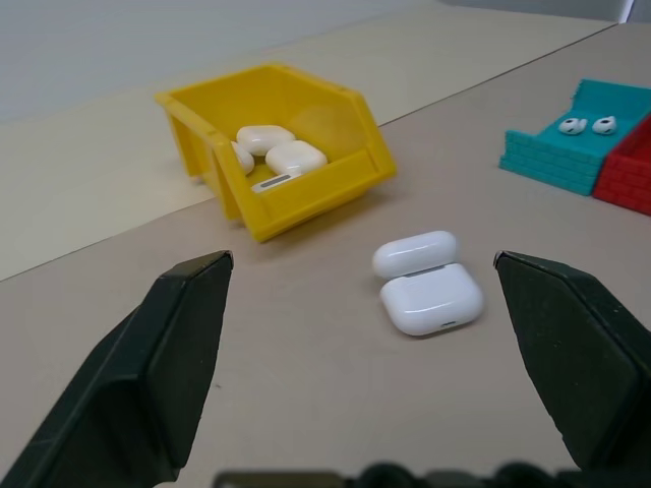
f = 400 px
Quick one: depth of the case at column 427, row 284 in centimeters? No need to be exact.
It's 20 centimetres away.
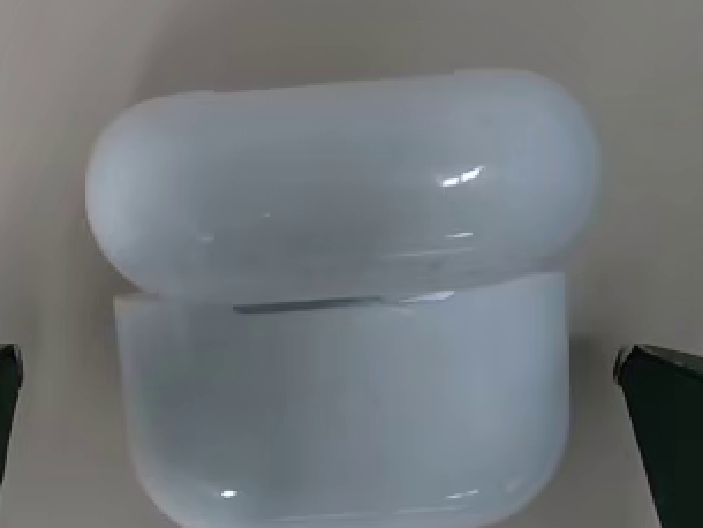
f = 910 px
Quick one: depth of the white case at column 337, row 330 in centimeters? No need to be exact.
It's 9 centimetres away.
